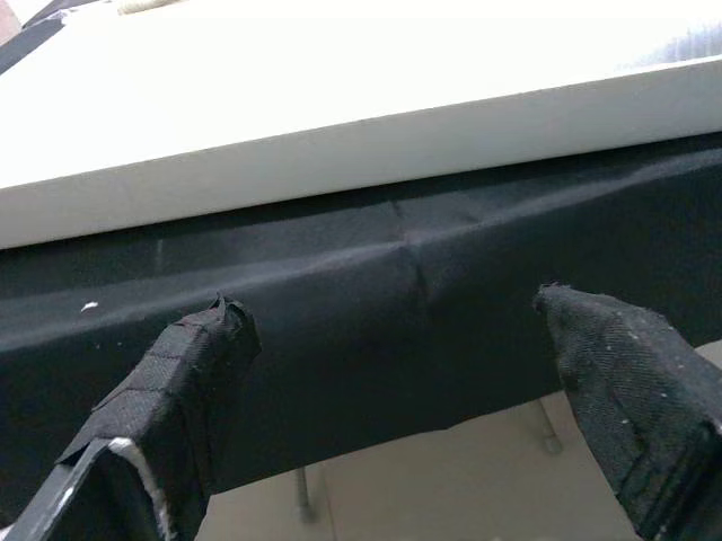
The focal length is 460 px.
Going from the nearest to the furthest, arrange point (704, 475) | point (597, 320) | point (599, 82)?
point (704, 475), point (597, 320), point (599, 82)

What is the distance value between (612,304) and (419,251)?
0.092m

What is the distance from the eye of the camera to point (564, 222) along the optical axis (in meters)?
0.174

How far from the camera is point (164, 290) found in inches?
7.10

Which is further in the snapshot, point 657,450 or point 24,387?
point 24,387

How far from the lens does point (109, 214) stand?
0.204 m

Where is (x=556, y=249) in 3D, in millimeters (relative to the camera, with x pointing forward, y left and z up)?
(178, -74, 8)

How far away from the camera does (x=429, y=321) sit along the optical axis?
0.592 feet

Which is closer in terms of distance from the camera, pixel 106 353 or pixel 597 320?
pixel 597 320

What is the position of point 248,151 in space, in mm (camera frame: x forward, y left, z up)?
(190, 48, 49)

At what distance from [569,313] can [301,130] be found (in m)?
0.131

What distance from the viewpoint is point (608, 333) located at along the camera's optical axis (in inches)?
3.11

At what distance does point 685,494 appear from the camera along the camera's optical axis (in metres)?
0.063

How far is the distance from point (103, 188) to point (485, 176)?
0.539 ft

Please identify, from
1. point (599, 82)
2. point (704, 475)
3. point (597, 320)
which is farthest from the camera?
point (599, 82)

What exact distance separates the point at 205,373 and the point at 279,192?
0.133 metres

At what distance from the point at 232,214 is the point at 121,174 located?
0.160 ft

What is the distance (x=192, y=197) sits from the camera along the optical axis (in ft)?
0.657

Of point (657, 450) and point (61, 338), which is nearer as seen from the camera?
point (657, 450)

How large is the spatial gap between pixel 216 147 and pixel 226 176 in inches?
0.51

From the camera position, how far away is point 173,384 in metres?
0.068

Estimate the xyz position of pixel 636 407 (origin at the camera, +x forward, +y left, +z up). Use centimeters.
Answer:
(7.1, -4.2, -2.1)

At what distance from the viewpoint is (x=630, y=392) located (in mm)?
73
